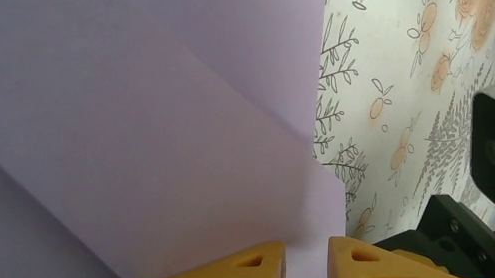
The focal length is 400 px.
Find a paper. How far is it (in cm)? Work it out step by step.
Location: (135, 145)
Edges: (62, 222), (197, 59)
Size in pixels = √((197 − 62)² + (222 − 59)²) = 212 px
Actual size ≈ 3.1 cm
Depth = focal length × actual size ÷ size in pixels = 400 × 3.1 ÷ 212 = 5.8 cm
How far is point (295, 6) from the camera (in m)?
0.079
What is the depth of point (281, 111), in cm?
8.4
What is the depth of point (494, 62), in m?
0.261
